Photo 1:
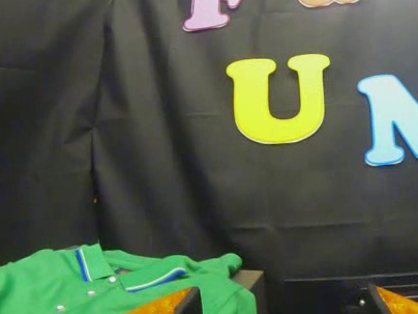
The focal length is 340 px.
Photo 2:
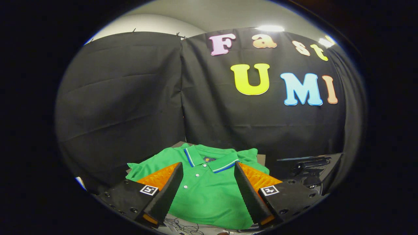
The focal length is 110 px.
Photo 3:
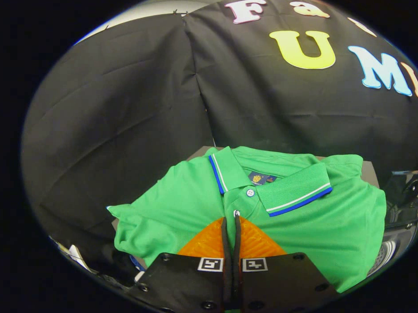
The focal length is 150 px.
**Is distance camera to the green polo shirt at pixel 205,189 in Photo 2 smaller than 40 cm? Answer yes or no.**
Yes

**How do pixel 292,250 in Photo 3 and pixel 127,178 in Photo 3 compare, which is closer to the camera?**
Pixel 292,250 in Photo 3

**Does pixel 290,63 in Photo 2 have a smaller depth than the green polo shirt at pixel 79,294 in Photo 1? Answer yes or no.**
No

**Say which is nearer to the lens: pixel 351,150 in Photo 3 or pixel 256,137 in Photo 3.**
Pixel 351,150 in Photo 3

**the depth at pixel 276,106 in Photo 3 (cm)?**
65.6 cm

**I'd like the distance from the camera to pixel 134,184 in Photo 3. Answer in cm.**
66.3 cm

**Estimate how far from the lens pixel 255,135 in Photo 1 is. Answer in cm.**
104.0 cm

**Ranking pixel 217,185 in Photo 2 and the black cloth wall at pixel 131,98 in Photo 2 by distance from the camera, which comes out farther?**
The black cloth wall at pixel 131,98 in Photo 2

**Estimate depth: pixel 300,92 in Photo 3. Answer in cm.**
54.3 cm

